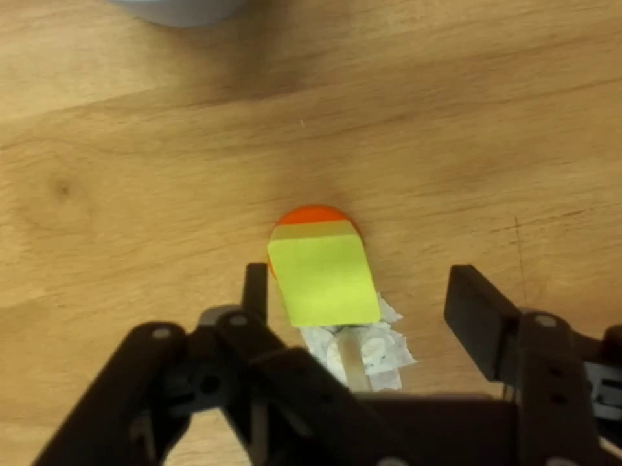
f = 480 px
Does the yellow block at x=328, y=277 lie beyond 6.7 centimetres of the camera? yep
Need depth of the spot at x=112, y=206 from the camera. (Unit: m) about 0.196 metres
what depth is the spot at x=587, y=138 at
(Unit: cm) about 19.3 centimetres
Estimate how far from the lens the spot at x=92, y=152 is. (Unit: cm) about 19.2 centimetres
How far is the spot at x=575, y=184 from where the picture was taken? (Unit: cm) about 19.6 centimetres
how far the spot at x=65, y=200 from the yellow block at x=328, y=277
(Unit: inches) about 4.9 inches
